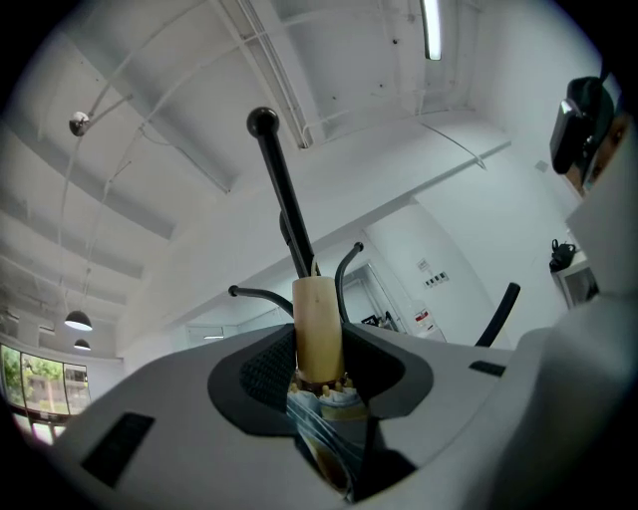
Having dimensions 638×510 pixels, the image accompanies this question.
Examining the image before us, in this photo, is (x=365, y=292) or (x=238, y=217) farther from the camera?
(x=365, y=292)

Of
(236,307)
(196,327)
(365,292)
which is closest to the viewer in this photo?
(196,327)

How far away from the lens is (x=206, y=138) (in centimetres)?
125.7

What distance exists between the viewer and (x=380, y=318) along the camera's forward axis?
208.66 inches

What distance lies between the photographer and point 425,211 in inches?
41.90

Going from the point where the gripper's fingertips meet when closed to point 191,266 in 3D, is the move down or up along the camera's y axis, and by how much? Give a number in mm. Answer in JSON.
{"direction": "down", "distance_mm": 121}

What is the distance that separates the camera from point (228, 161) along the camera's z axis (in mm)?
1612

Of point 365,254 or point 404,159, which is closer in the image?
point 404,159

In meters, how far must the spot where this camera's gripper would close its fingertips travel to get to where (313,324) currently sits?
0.026

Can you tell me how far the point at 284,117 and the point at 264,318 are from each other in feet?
11.775

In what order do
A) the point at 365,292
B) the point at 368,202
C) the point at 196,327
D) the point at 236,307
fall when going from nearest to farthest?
1. the point at 368,202
2. the point at 196,327
3. the point at 236,307
4. the point at 365,292

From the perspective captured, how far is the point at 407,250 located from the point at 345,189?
3.711 ft

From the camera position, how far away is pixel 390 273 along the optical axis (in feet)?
8.960

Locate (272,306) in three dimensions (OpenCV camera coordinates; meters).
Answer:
(-0.982, 1.192, 3.161)

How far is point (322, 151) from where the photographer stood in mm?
1609

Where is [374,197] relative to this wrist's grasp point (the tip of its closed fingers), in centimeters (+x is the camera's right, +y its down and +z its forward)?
(46.6, -50.9, 105.3)

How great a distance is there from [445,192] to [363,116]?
4.729 feet

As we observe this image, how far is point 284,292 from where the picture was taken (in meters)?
3.188

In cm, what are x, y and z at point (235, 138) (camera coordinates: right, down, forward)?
(-95.9, -134.7, 140.4)

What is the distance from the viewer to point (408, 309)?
2.026m

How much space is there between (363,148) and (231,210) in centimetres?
171.5

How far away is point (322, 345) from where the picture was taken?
0.280 feet

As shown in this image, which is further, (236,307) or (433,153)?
(236,307)

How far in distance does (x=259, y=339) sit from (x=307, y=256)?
0.070 meters

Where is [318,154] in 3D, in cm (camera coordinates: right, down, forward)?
(1.8, -116.0, 160.4)

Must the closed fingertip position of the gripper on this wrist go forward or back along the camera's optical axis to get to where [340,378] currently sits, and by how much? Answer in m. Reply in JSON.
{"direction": "back", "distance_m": 0.028}

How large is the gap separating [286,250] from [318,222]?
1.139 feet
